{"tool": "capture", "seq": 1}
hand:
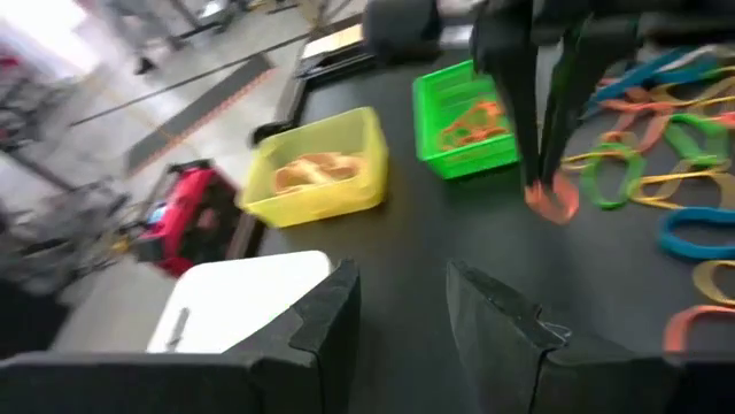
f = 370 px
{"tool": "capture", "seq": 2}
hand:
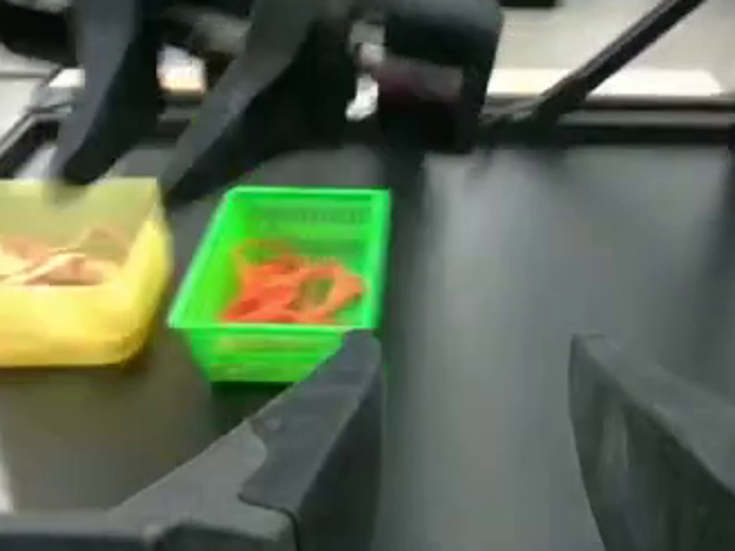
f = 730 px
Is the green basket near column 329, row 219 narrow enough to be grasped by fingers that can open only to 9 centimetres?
nope
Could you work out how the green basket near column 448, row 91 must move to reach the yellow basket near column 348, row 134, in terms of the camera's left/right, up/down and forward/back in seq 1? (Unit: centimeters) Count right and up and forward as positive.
(-13.5, -5.2, +2.5)
